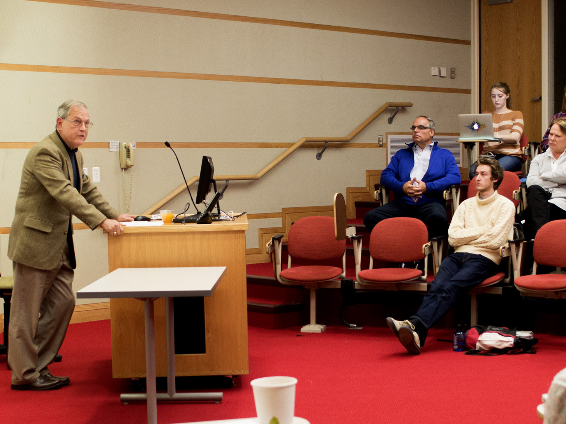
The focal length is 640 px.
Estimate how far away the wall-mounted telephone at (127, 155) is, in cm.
573.0
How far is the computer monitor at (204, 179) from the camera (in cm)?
377.9
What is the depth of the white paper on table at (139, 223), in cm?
377.0
